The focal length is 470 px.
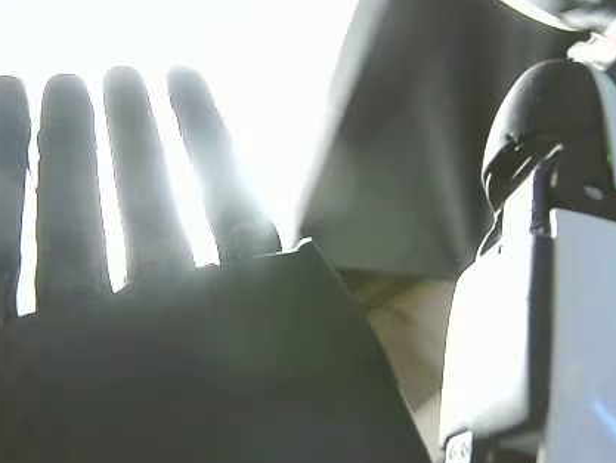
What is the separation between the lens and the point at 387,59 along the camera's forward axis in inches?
28.85

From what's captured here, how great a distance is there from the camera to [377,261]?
3.497 ft

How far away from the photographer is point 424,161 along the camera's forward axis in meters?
0.85

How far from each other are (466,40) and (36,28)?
58.4 centimetres

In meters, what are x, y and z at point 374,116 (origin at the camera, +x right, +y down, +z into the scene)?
(0.111, -0.195, 0.805)

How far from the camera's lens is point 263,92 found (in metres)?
0.55

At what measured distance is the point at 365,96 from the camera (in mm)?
785

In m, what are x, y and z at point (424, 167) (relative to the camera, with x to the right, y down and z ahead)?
(0.204, -0.113, 0.855)

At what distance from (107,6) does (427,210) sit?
0.70 metres

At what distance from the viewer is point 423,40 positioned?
70.3 cm

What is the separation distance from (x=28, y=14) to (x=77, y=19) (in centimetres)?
3.7

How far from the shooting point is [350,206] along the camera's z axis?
38.25 inches

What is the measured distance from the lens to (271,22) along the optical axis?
479mm

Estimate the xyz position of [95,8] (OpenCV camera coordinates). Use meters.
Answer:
(-0.165, -0.174, 0.342)

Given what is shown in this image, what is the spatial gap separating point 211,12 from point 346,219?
640 millimetres

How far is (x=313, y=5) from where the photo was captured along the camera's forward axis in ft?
1.64
